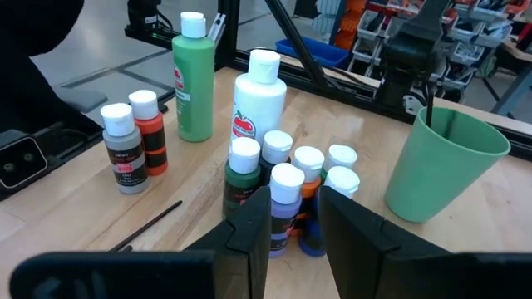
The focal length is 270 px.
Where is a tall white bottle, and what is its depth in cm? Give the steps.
Position in the image: (259, 87)
Endpoints: (234, 93), (283, 101)
Size in pixels = √((283 - 234)² + (101 - 93)²) = 50 px
Physical size ≈ 4.6 cm
Distance from the camera = focal length · physical size / size in pixels = 270 · 4.6 / 50 = 24.8 cm
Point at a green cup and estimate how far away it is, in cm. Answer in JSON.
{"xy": [442, 163], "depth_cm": 26.9}
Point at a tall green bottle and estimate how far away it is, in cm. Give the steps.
Position in the image: (193, 46)
Endpoints: (174, 76), (213, 76)
Size in pixels = 213 - 174 = 39 px
Physical size ≈ 4.6 cm
Distance from the camera = focal length · physical size / size in pixels = 270 · 4.6 / 39 = 31.8 cm
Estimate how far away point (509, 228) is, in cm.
34.0
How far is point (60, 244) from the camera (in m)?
0.244
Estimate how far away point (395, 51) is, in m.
0.459
